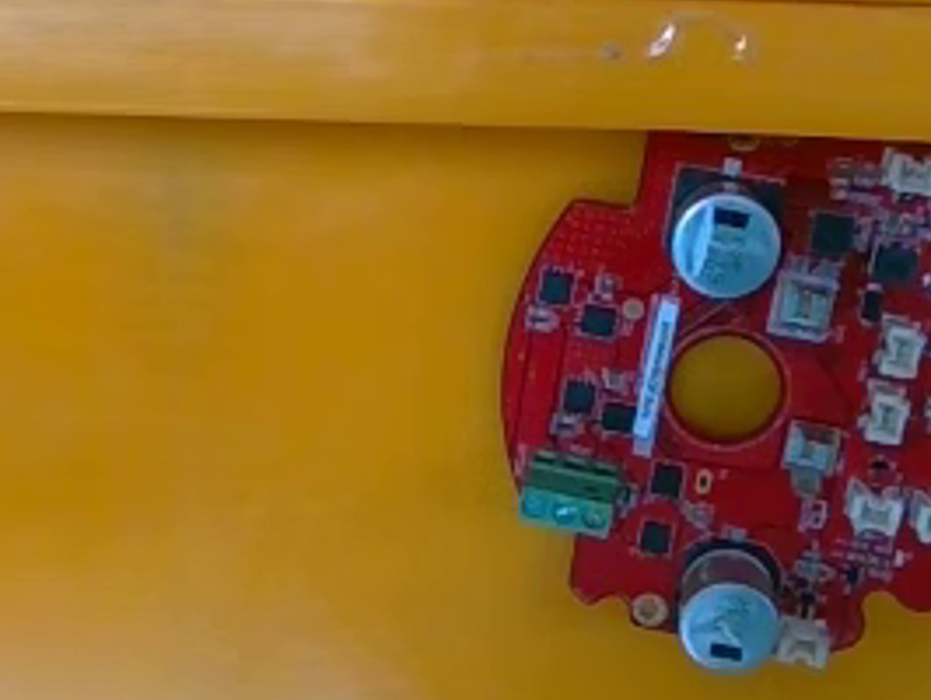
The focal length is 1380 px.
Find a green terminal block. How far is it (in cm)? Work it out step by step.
Pixel: (551, 491)
Edge pixels: (522, 486), (614, 504)
Size in the image = sqrt((614 - 522)^2 + (504 - 486)^2) = 94 px
Actual size ≈ 1.5 cm
Distance from the camera = focal length * actual size / size in the image = 1380 * 1.5 / 94 = 22.0 cm
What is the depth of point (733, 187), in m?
0.214
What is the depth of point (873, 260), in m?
0.218
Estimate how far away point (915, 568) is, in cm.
23.0
